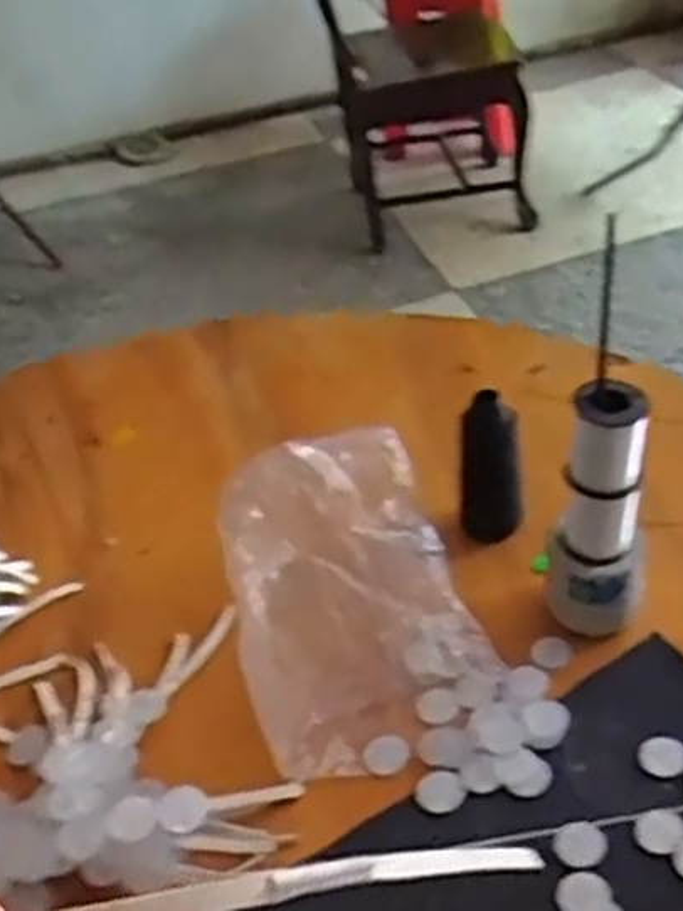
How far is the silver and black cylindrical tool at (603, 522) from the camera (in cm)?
64.0
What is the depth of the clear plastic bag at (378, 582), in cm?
67.4
